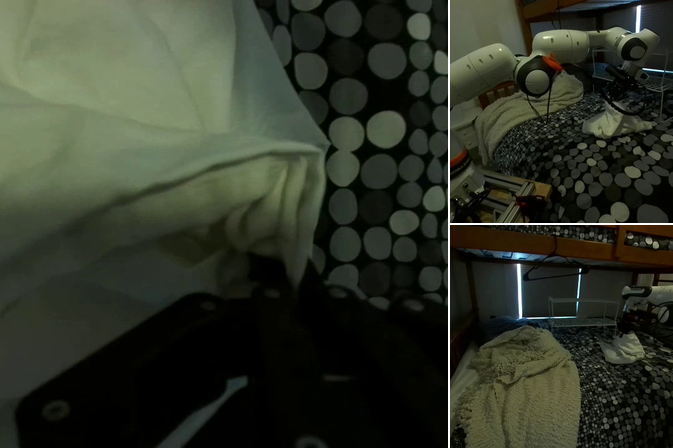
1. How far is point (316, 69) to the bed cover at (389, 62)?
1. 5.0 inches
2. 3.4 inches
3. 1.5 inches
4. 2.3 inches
4
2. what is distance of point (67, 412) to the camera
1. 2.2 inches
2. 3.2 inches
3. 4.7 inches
2
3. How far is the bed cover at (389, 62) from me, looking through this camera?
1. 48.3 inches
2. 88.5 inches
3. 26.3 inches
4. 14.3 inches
4
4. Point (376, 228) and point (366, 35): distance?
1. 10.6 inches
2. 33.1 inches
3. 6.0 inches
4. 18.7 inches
3
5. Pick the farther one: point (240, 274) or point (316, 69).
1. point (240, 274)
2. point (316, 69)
2
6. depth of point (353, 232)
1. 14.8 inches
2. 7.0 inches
1
